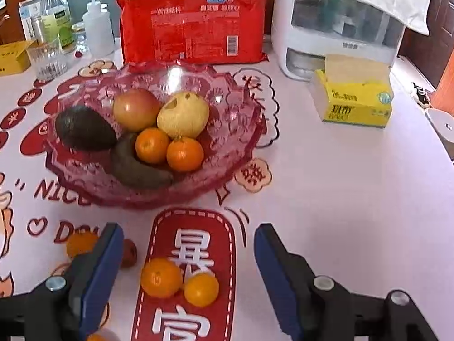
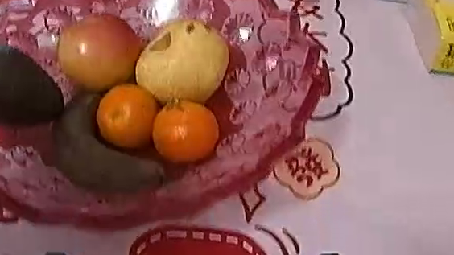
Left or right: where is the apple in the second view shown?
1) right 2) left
2
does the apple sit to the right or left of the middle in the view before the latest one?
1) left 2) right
1
